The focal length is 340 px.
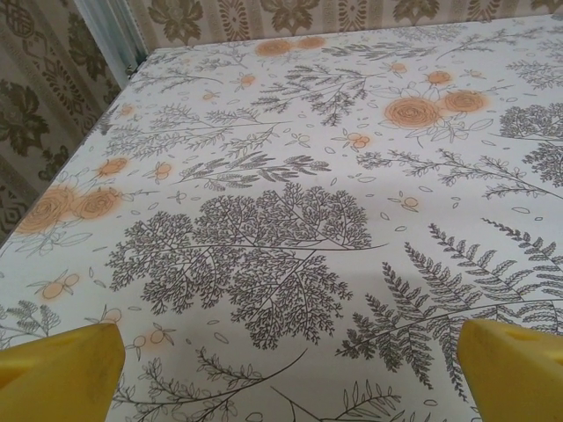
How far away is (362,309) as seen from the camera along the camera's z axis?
0.545ft

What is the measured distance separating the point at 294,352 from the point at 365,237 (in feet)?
0.242

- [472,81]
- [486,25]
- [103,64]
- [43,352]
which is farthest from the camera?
[103,64]

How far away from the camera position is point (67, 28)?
37.0 cm

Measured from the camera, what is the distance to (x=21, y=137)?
0.318 metres

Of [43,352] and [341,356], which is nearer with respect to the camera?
[43,352]

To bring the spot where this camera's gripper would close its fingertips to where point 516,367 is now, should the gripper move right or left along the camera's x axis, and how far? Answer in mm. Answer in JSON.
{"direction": "right", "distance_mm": 47}

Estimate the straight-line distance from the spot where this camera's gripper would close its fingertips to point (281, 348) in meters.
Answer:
0.072

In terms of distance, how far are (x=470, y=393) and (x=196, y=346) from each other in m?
0.121

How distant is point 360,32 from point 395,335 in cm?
32.4

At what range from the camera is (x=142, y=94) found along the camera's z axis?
0.340 meters

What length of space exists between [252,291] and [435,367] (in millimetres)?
92

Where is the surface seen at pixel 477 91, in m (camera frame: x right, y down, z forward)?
(0.152, -0.094, 0.267)

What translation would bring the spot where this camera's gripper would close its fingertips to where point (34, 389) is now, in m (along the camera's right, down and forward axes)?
(-0.049, -0.001, -0.030)

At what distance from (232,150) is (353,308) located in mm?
151

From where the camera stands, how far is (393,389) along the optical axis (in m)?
0.142

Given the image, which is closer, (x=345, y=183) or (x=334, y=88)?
(x=345, y=183)

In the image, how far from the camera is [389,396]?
0.460ft

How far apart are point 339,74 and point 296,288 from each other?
0.219 m

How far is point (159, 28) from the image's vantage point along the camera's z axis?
0.433 meters

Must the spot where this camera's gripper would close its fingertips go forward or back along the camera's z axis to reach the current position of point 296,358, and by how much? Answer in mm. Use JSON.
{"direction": "forward", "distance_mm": 62}

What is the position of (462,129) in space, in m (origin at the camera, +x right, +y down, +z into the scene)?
(0.126, -0.058, 0.241)

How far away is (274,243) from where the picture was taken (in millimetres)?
199

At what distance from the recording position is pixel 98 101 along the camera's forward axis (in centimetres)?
41.6

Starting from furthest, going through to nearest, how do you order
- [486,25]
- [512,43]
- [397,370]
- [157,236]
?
[486,25]
[512,43]
[157,236]
[397,370]

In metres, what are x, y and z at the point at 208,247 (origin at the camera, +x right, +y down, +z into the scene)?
(-0.045, 0.021, 0.204)

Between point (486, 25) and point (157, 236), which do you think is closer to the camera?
point (157, 236)
